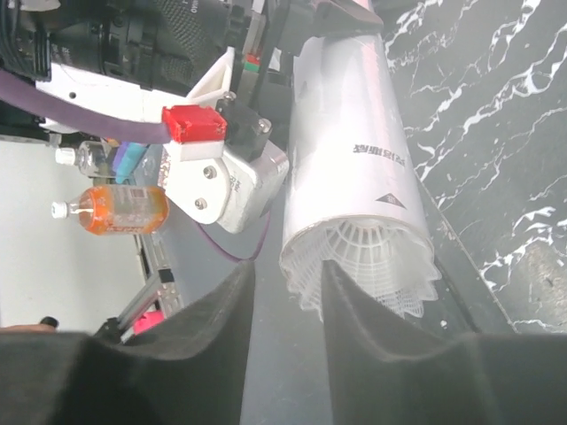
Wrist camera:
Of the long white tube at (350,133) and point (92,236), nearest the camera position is the long white tube at (350,133).
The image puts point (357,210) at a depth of six inches.
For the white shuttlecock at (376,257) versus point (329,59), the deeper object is point (329,59).
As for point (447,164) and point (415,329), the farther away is point (447,164).
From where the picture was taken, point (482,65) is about fourteen inches away.
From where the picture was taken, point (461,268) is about fifteen inches away.
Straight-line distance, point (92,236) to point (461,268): ninety-four inches.
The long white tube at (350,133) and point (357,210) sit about two inches from each other.
